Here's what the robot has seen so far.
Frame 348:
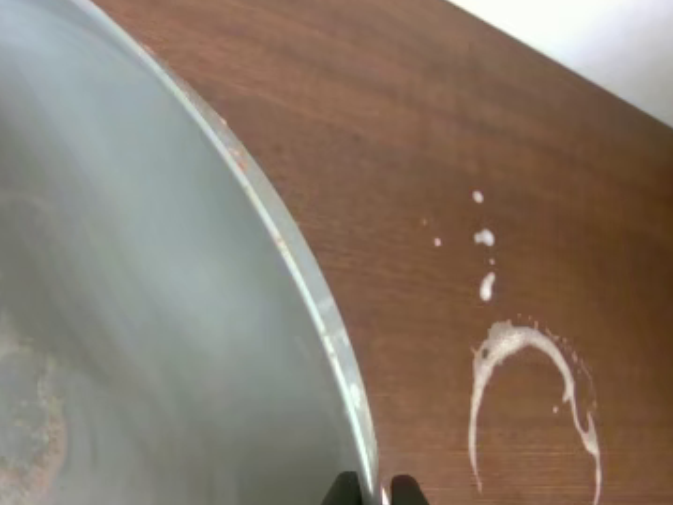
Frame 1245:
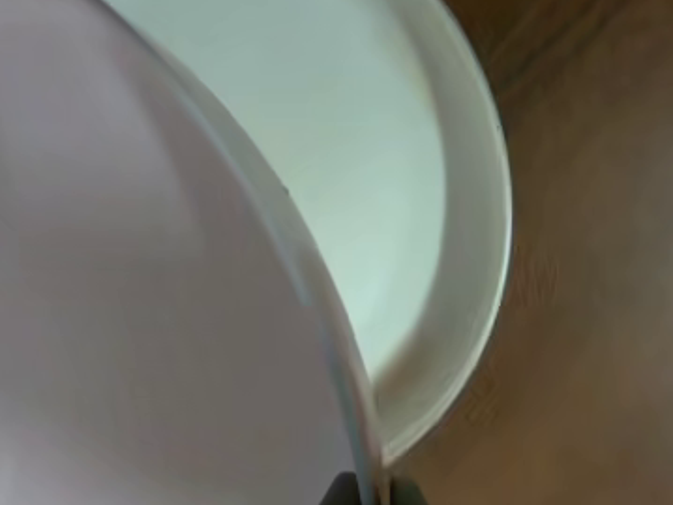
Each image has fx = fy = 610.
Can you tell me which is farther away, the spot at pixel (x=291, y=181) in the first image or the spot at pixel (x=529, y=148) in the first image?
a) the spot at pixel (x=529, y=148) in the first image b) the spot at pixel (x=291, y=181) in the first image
a)
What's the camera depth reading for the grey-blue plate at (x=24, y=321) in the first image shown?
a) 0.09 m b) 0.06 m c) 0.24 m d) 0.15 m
d)
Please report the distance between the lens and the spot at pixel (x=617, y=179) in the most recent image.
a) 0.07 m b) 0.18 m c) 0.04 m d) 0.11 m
b)
